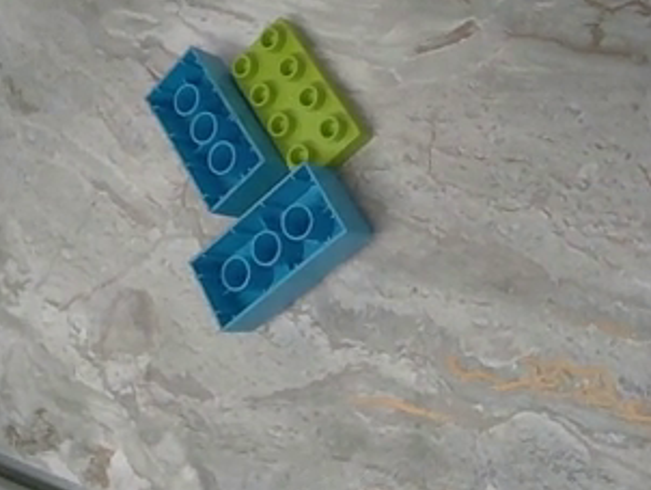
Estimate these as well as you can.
How much is the width of the blue brick at pixel (307, 225)? Roughly is fine.

36 millimeters

Am I right that the lime brick at pixel (311, 126) is wider than 10 millimeters?

yes

the depth at the blue brick at pixel (307, 225)? Roughly is fine.

310 millimeters

What's the range from the camera to the lime brick at pixel (311, 126)? Roughly is fine.

319 millimeters

